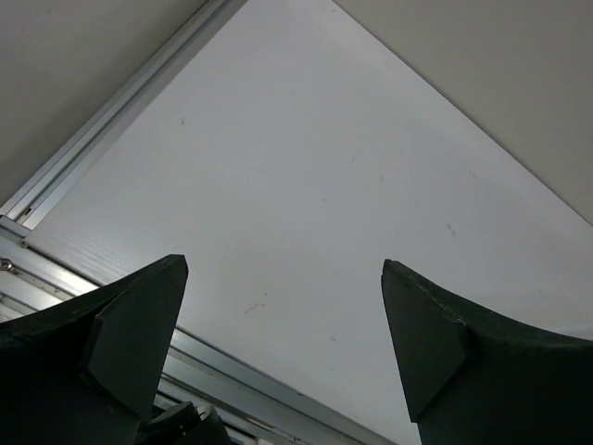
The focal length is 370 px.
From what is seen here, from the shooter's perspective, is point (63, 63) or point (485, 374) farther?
point (63, 63)

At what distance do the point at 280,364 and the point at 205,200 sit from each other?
239 mm

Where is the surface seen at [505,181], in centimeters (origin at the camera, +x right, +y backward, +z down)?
(47.5, -82.2, -10.2)

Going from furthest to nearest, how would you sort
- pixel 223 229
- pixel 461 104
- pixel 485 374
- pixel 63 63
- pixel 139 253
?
pixel 461 104 > pixel 223 229 > pixel 139 253 > pixel 63 63 > pixel 485 374

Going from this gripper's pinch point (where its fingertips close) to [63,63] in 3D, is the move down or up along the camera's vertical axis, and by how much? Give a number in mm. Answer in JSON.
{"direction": "up", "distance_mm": 186}

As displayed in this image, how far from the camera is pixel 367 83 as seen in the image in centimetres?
71.6

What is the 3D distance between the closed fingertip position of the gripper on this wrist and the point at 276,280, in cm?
36.1

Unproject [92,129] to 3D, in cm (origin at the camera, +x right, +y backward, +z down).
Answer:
(-27.0, -47.7, -12.8)

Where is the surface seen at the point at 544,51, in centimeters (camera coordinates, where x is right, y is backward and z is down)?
(45.7, -66.4, -32.2)

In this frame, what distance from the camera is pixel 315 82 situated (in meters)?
0.655

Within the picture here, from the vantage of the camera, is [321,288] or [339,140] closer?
[321,288]

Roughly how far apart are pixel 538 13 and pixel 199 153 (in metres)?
0.625

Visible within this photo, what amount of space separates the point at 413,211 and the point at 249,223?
0.317 metres

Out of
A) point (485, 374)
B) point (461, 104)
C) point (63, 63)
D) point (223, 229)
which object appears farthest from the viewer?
point (461, 104)

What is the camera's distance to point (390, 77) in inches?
29.69

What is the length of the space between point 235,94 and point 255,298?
319 mm

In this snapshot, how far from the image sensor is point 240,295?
476 mm

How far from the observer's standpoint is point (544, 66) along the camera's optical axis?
2.244ft

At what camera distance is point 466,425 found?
7.7 centimetres

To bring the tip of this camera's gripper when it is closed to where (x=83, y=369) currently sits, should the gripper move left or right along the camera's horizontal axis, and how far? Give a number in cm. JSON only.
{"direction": "left", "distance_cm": 4.2}

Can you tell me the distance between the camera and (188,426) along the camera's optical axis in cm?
28.5

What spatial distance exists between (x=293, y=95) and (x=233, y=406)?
0.483 m

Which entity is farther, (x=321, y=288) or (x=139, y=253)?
(x=321, y=288)

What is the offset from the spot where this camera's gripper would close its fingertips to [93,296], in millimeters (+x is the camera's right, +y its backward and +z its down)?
(-49, 51, 2)

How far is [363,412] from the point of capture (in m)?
0.501

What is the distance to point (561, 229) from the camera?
33.97 inches

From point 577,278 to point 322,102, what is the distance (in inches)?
28.10
